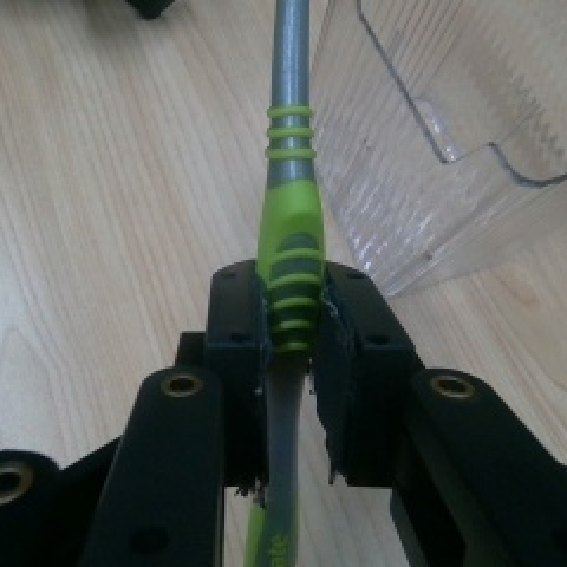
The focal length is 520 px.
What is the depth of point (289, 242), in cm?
9.4
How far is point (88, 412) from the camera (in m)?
0.198
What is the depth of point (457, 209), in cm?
15.4
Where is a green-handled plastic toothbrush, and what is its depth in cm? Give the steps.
Location: (289, 244)
Edges: (264, 282), (320, 286)
Span in the image = √((320 - 264)² + (286 - 282)²) = 56 px
Physical span ≈ 1.0 cm
Distance = focal length · physical span / span in the image = 520 · 1.0 / 56 = 9.3 cm
